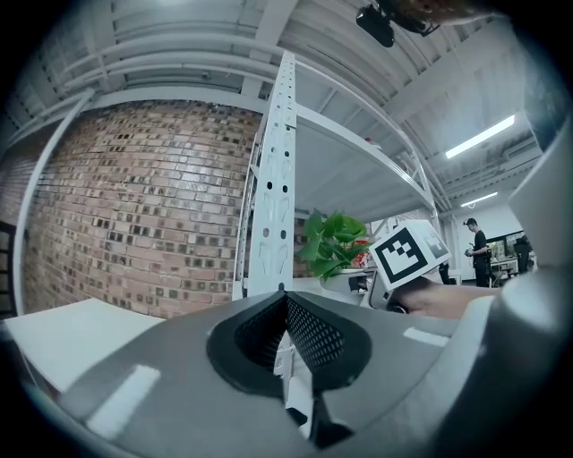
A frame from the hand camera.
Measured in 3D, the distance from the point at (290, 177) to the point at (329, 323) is 168 mm.
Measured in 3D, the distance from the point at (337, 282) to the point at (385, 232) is 1570 mm.
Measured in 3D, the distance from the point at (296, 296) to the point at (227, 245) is 694 mm.
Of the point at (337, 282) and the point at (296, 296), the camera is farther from the point at (337, 282).
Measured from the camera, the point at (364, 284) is 172 mm away.
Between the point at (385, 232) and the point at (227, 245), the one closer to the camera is the point at (227, 245).
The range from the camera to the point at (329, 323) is 60 mm.
